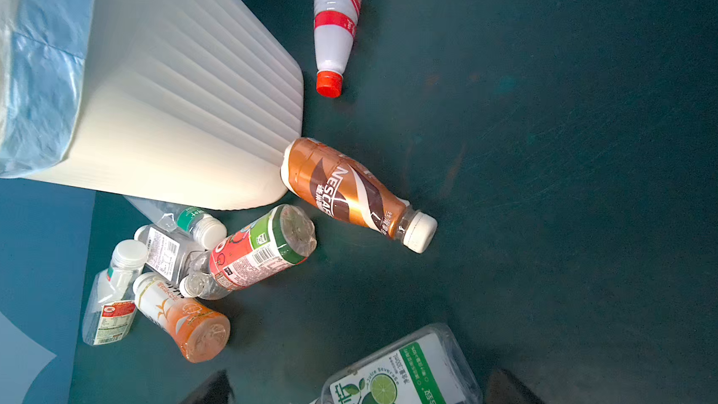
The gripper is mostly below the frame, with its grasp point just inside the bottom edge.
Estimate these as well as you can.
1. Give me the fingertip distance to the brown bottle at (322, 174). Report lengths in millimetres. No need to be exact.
I estimate 200 millimeters.
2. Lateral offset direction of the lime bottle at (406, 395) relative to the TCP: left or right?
Right.
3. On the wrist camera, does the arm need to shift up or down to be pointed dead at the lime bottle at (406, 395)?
Down, in the camera frame.
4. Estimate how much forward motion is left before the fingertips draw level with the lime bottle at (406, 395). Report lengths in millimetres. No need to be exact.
About 76 millimeters, forward only.
